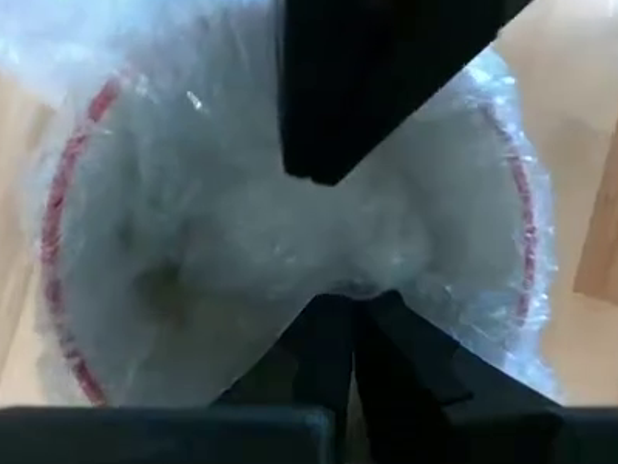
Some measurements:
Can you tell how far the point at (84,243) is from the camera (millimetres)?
around 91 millimetres
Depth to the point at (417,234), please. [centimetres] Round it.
around 10 centimetres
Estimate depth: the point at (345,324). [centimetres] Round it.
around 8 centimetres
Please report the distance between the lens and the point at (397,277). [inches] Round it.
around 4 inches
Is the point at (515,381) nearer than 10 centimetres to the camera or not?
yes
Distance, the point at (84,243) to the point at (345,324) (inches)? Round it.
around 2 inches
